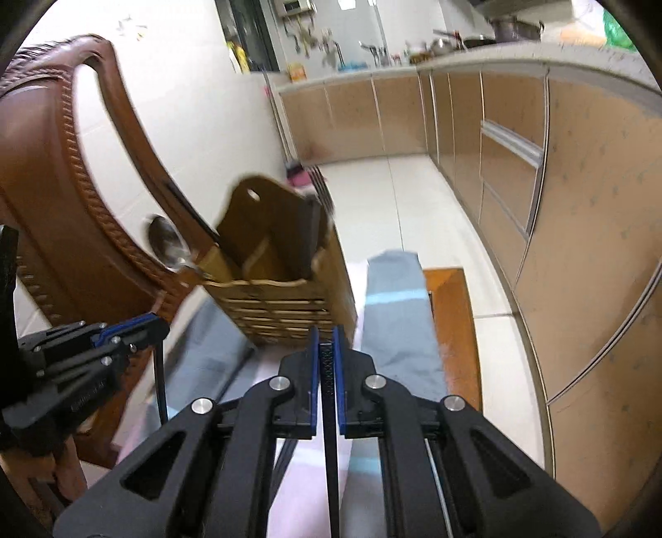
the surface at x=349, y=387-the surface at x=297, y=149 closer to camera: the surface at x=349, y=387
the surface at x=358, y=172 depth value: 1.837 m
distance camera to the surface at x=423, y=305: 0.294 m
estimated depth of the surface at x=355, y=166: 1.960 m
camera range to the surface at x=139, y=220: 0.647 m
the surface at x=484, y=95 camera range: 0.605 m
